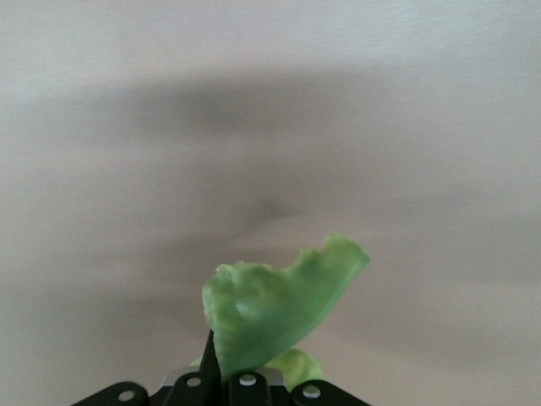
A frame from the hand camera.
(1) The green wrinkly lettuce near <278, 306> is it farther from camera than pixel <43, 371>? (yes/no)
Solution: No
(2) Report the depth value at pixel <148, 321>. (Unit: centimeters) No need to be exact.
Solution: Roughly 27 centimeters
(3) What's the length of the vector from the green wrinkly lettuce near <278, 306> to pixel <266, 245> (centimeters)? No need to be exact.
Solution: Roughly 10 centimeters
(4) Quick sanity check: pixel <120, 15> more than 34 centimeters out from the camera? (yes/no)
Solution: No
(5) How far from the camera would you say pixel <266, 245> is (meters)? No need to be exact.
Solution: Roughly 0.23 meters
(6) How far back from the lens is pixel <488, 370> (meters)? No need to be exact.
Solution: Roughly 0.24 meters
